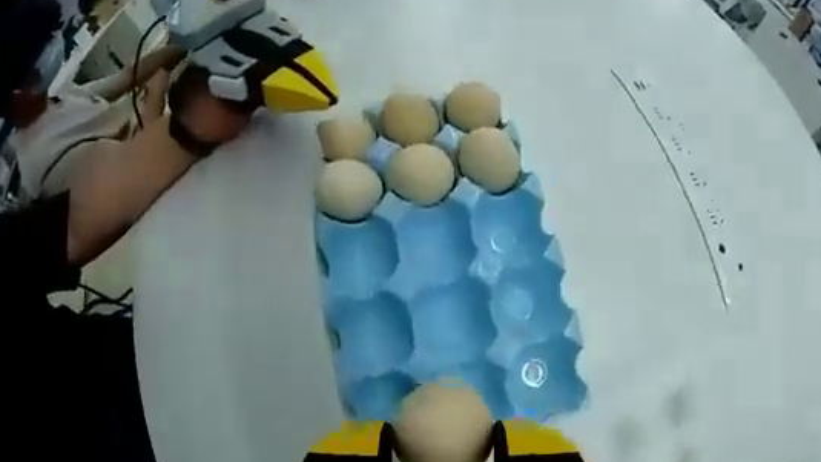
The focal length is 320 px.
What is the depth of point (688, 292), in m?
0.22
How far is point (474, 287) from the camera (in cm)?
18.9
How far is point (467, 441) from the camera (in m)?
0.10
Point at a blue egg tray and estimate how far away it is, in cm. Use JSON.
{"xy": [447, 287], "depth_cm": 19.4}
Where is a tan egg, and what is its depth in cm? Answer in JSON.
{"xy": [444, 425], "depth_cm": 9.8}
